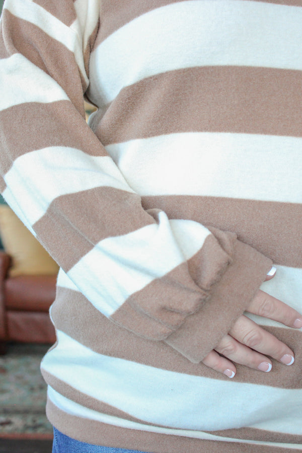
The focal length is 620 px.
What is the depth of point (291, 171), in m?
0.532
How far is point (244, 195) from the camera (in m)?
0.534
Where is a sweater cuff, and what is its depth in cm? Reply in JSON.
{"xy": [221, 304], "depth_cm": 49.8}
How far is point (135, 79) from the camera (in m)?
0.566
